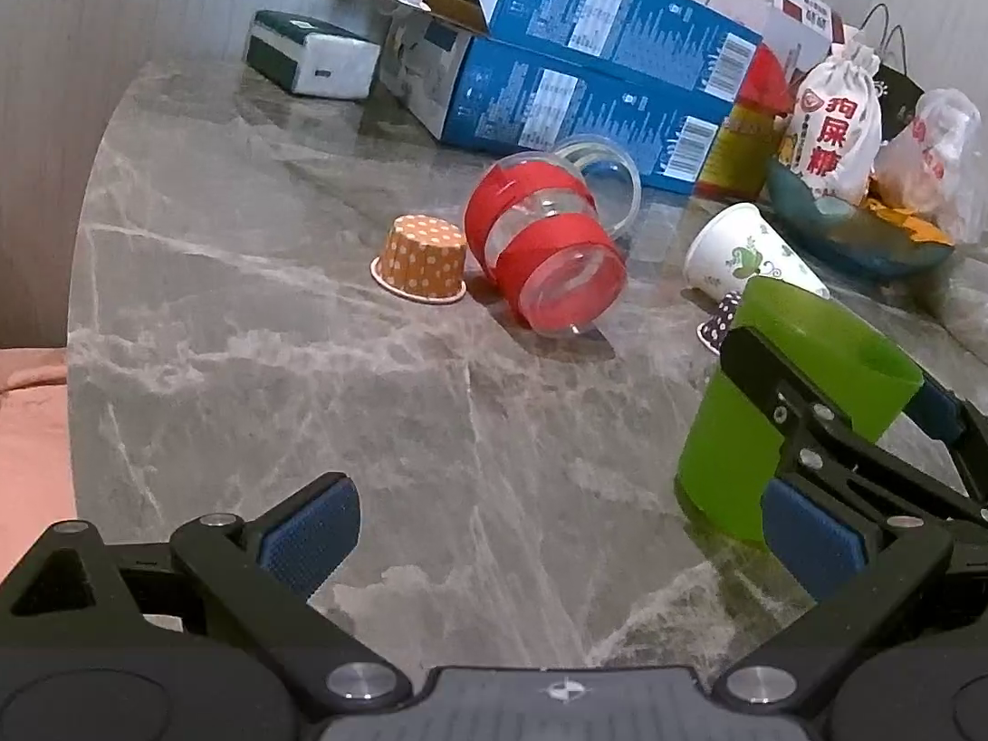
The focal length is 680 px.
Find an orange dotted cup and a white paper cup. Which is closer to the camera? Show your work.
Orange dotted cup: at (421, 262), depth ~ 31.6 cm
White paper cup: at (738, 245), depth ~ 42.1 cm
Depths: 31.6 < 42.1
Closer to the camera: orange dotted cup
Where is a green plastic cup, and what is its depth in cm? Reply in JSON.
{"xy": [733, 446], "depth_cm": 22.5}
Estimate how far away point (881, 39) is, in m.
1.06
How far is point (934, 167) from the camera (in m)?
0.65
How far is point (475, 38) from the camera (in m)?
0.54
